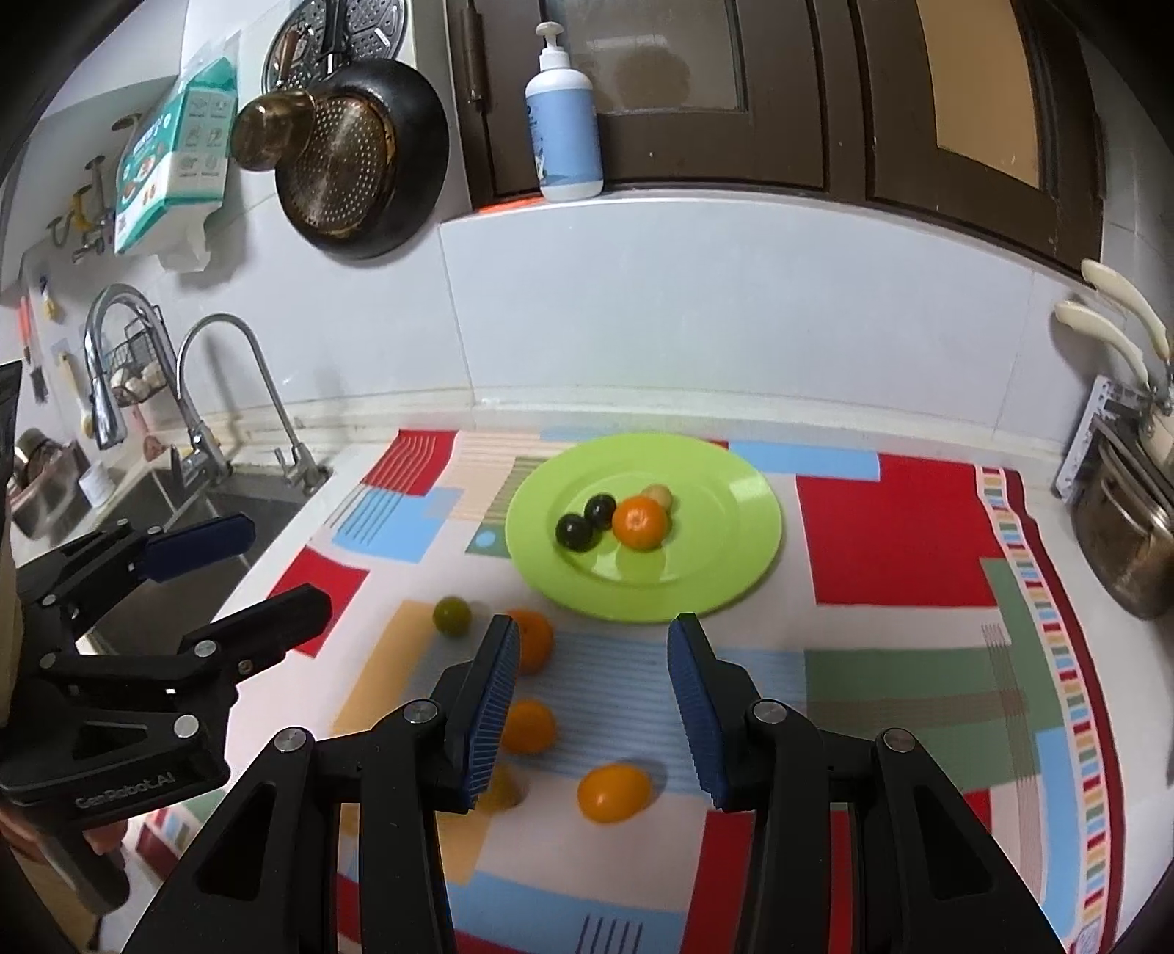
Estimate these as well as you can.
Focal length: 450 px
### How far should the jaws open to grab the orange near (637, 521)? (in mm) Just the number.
40

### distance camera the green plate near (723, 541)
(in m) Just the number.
0.332

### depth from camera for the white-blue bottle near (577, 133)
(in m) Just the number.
0.286

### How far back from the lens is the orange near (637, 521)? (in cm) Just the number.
32.0

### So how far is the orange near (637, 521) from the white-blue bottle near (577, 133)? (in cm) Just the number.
33.0

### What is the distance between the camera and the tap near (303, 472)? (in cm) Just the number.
47.1

